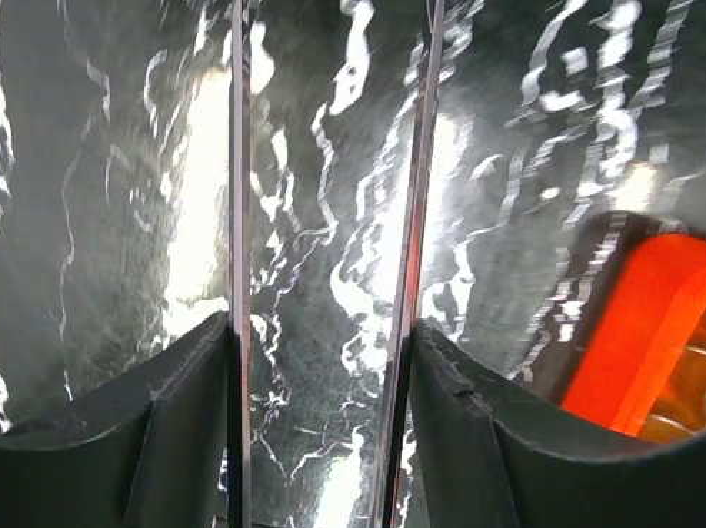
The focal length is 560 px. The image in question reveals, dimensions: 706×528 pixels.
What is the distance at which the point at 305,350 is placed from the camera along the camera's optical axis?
13.00 inches

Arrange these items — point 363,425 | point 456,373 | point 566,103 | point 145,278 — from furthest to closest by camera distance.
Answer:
point 363,425
point 145,278
point 566,103
point 456,373

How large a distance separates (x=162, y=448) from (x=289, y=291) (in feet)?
0.78

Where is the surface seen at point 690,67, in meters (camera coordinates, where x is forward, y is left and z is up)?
(0.284, -0.170, 0.099)

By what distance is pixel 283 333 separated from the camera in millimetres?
326

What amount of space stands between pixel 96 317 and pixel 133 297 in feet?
0.09

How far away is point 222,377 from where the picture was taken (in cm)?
12.3

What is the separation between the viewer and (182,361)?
0.10 meters

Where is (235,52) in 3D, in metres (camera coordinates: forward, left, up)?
(0.269, 0.058, 0.104)

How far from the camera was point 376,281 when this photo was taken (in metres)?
0.32

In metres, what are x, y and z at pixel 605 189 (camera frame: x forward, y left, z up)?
(0.304, -0.135, 0.040)

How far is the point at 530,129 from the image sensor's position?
11.45 inches

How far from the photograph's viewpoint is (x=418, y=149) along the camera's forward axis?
29.2 cm

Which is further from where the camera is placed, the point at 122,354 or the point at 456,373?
the point at 122,354

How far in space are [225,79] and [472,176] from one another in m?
0.14

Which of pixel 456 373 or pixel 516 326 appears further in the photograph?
pixel 516 326

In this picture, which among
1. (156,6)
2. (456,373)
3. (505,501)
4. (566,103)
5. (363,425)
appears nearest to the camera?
(505,501)

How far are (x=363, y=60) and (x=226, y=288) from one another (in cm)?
14.5

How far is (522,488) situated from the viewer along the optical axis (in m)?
0.06

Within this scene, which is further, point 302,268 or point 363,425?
point 363,425

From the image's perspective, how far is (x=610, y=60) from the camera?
281 millimetres

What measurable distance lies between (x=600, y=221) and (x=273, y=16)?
20.4 cm

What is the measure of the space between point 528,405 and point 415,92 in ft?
0.73
